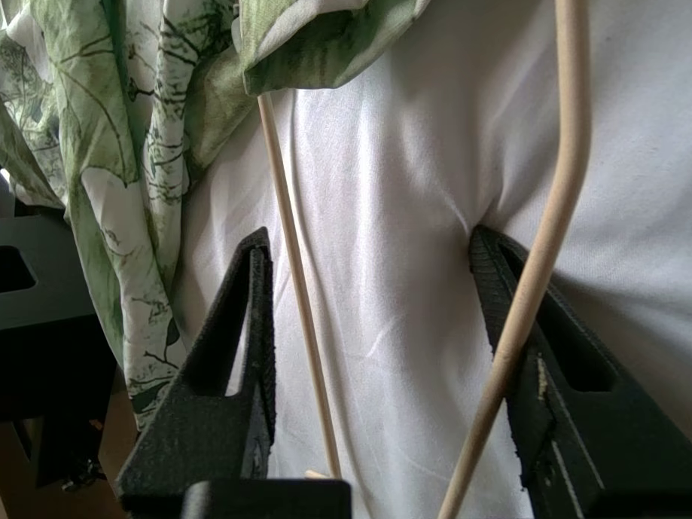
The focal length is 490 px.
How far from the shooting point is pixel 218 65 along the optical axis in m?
0.16

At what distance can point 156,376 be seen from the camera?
0.25 m

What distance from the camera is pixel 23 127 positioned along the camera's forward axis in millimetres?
337

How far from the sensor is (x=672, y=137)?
7.3 cm

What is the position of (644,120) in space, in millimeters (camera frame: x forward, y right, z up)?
(76, 47, 22)

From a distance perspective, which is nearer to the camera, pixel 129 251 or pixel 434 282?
pixel 434 282

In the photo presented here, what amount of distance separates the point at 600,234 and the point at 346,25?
2.85 inches

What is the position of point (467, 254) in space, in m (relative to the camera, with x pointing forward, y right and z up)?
(0.115, 0.028, 0.001)

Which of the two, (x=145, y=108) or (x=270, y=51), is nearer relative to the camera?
(x=270, y=51)

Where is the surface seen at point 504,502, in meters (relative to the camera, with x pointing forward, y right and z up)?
(0.123, 0.040, -0.062)

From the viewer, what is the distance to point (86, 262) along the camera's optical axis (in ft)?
0.80

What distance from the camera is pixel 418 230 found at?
118mm

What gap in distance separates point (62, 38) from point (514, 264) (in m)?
0.21

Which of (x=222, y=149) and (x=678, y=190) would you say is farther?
(x=222, y=149)

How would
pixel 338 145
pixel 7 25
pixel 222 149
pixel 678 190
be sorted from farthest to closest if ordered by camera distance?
1. pixel 7 25
2. pixel 222 149
3. pixel 338 145
4. pixel 678 190

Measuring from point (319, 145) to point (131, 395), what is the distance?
184 mm

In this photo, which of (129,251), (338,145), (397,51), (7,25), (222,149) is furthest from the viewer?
(7,25)

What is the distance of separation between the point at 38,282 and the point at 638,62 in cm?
45.4

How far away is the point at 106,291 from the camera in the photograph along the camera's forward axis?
9.94 inches

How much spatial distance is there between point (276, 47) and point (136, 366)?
182 mm

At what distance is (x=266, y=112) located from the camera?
15.3cm

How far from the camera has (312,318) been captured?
16.0cm

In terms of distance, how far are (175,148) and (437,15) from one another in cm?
11.7
